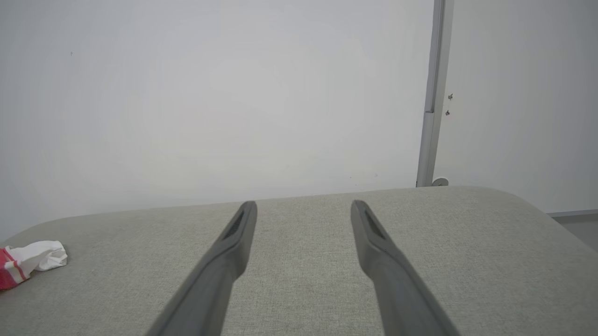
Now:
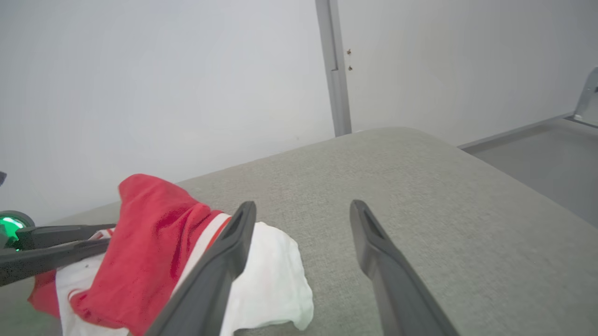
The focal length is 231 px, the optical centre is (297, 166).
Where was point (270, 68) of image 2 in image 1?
[365, 103]
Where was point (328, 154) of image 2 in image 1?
[420, 211]
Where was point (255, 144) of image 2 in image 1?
[330, 173]
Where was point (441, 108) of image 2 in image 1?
[543, 171]
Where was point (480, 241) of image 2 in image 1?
out of view
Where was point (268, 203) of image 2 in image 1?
[357, 257]
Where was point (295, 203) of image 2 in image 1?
hidden
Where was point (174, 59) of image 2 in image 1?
[277, 83]
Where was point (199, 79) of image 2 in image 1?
[294, 103]
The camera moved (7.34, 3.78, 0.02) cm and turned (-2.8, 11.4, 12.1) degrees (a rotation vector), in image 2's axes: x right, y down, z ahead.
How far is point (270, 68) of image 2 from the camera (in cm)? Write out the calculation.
Match in image 1: (365, 103)
Lens distortion: small
Without the rotation = (365, 103) rotated by (2.8, -11.4, -12.1) degrees = (303, 85)
Disparity in x = 303 − 270 = 33 px
Pixels from centre = 303 − 297 = 6 px
Depth = (focal length × move right − pixels from centre × move ahead) ÷ disparity = (231 × 7.34 − 6 × 0.02) ÷ 33 = (1695.54 − 0.12) ÷ 33 = 1695.42 ÷ 33 = 51.4 cm
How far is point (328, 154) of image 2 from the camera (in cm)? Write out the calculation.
Match in image 1: (420, 211)
Lens distortion: small
Without the rotation = (420, 211) rotated by (2.8, -11.4, -12.1) degrees = (371, 176)
Disparity in x = 371 − 328 = 43 px
Pixels from centre = 371 − 297 = 74 px
Depth = (focal length × move right − pixels from centre × move ahead) ÷ disparity = (231 × 7.34 − 74 × 0.02) ÷ 43 = (1695.54 − 1.48) ÷ 43 = 1694.06 ÷ 43 = 39.4 cm
